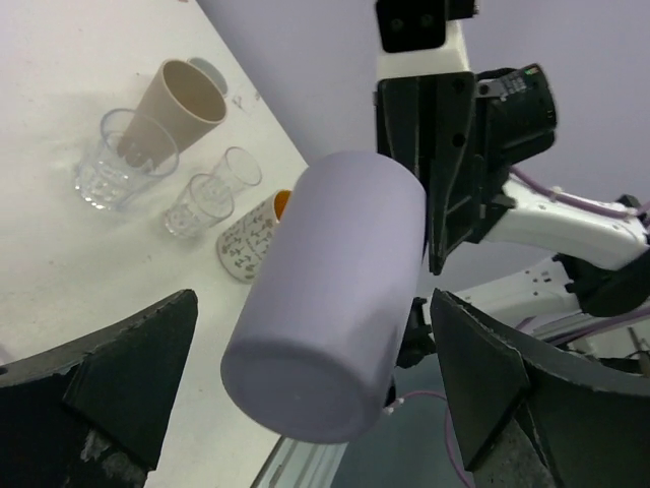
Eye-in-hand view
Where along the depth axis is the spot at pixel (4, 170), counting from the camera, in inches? 15.1 inches.
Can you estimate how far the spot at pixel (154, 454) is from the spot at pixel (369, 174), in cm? 13.9 centimetres.
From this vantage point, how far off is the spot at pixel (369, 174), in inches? 7.4 inches.
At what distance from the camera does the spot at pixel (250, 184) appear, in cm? 55.2 centimetres.
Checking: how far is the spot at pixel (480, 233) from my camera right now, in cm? 39.1 centimetres.
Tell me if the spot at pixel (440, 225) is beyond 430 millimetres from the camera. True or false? False.
